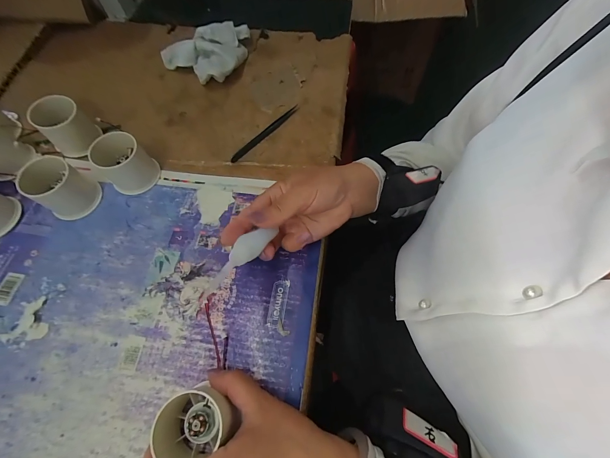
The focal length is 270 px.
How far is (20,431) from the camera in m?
0.237

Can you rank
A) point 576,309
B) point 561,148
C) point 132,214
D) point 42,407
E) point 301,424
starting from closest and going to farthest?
point 576,309 < point 561,148 < point 301,424 < point 42,407 < point 132,214

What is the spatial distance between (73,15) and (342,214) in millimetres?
585

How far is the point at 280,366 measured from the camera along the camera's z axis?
254 mm

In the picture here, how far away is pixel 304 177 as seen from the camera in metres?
0.268

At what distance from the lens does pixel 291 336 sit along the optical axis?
26.4 centimetres

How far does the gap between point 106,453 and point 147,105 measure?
1.358 ft

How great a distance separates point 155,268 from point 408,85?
149.8 cm

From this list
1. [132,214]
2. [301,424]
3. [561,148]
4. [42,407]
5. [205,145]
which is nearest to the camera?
[561,148]

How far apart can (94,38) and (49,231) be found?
36.0cm

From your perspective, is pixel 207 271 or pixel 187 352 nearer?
pixel 187 352

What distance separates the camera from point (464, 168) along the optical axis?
0.771 ft

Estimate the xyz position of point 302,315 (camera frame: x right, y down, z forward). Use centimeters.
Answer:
(-0.3, 8.6, 27.2)

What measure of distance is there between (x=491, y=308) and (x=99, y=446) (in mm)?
329

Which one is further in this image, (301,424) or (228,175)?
(228,175)

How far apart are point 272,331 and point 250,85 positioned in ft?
1.160

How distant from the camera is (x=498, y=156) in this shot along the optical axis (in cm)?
21.0

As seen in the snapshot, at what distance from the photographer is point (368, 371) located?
265 millimetres

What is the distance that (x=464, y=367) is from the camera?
0.189m

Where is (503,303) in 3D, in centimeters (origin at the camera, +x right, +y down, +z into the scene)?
(12.8, 4.8, 17.7)

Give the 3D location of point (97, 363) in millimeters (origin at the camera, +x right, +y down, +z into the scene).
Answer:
(-196, 127, 258)

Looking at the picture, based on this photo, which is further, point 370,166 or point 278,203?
point 370,166

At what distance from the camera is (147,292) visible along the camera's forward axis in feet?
0.936
